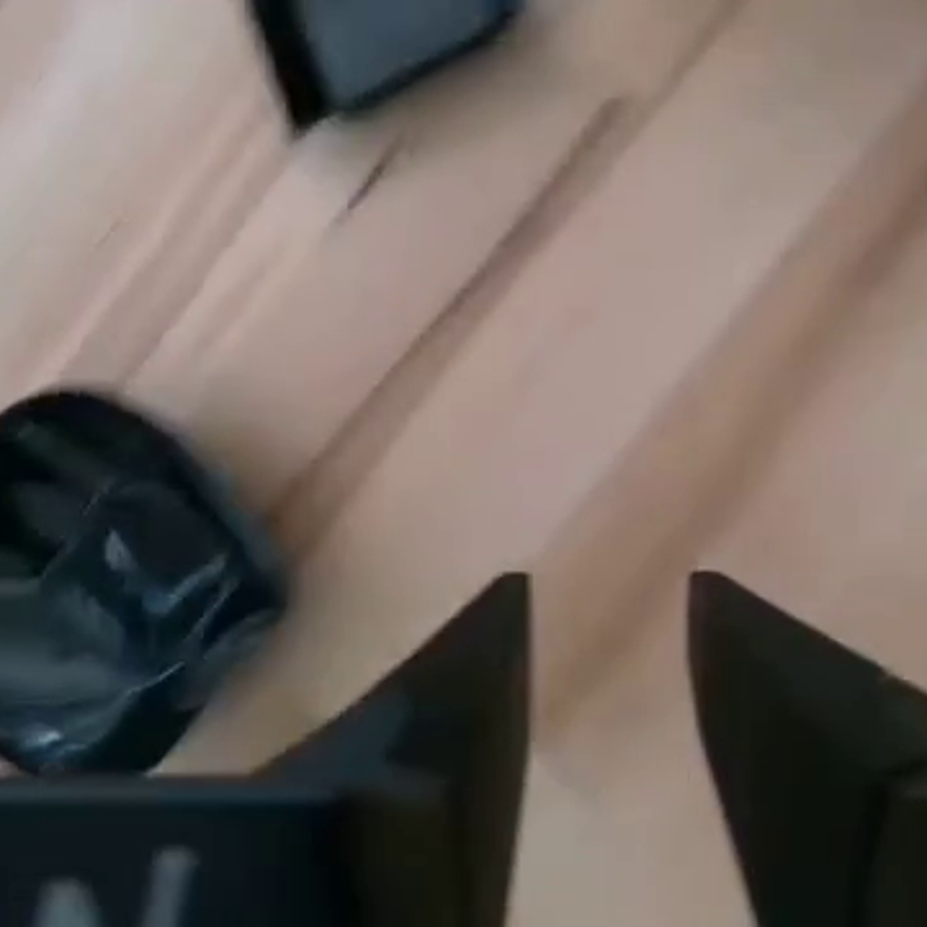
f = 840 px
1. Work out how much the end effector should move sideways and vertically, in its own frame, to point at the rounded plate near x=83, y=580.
Left 11.6 cm, down 3.3 cm.
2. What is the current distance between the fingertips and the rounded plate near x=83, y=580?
14.2 cm.
